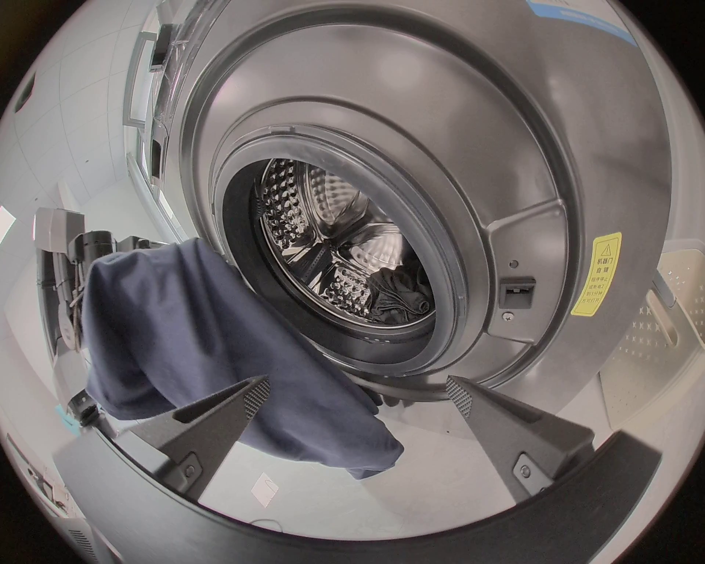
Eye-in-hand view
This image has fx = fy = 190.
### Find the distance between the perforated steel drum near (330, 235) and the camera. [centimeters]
53.9cm.

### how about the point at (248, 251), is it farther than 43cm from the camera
No.

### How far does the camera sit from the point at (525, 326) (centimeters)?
10.1cm.

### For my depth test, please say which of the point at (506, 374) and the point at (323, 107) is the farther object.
The point at (506, 374).

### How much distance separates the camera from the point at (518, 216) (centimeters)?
7.1cm.

